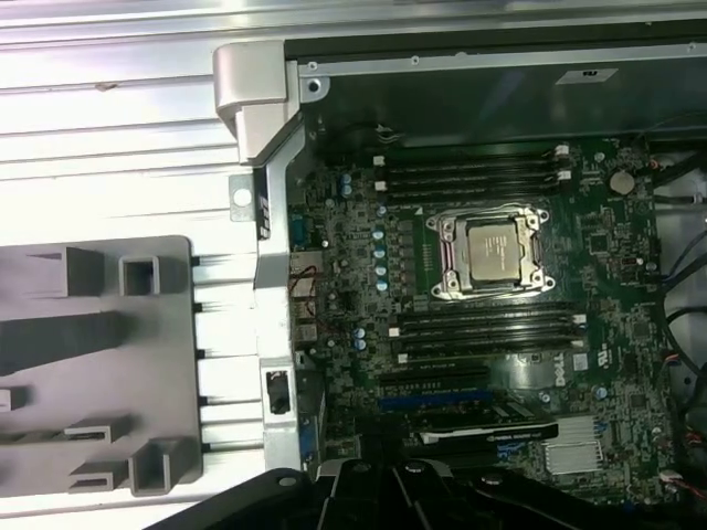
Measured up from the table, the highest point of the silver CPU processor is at seventeen millimetres.
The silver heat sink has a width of forty-four millimetres.
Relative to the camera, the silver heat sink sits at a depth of three hundred forty-seven millimetres.
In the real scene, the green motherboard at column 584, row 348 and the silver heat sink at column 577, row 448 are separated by eighty millimetres, point to point.
